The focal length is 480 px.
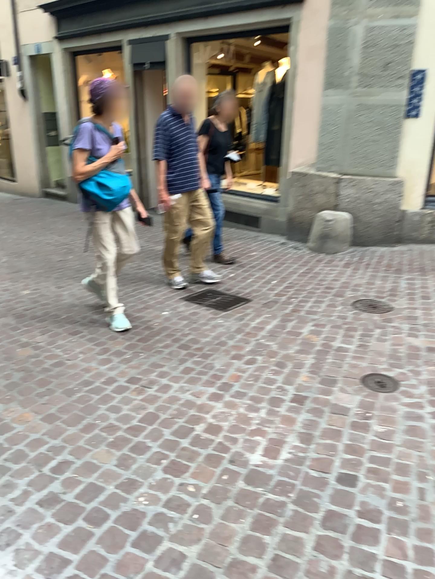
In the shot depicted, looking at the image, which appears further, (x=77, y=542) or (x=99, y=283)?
(x=99, y=283)

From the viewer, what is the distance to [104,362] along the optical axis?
298cm

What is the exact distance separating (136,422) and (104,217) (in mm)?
1511

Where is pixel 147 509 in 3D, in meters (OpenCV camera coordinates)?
(-0.26, 0.85, 1.80)

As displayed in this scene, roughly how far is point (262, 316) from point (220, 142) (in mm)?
2066

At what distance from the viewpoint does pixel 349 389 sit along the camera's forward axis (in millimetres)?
2625

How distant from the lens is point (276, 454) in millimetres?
2115

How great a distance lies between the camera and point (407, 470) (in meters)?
1.99

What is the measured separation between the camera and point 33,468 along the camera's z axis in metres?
2.04

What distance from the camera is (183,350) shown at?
3111mm

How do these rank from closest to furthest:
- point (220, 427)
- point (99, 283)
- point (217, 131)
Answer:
1. point (220, 427)
2. point (99, 283)
3. point (217, 131)

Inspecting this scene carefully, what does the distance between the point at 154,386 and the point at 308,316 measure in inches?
56.6

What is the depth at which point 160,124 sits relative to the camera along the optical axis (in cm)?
394

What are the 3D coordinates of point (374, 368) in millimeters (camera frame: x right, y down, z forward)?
(922, 502, 2828)

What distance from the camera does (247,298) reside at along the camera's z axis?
13.2 ft

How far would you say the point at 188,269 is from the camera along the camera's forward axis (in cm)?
473

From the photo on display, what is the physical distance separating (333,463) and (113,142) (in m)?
2.38

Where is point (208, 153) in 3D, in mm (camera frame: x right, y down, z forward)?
(-81, -1283, 4777)

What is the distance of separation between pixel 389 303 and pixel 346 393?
4.76 feet

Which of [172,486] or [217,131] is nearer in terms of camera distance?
[172,486]

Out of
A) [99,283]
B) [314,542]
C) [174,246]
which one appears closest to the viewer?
[314,542]

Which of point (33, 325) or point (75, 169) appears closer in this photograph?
point (75, 169)

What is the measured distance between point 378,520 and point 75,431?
1.37 meters
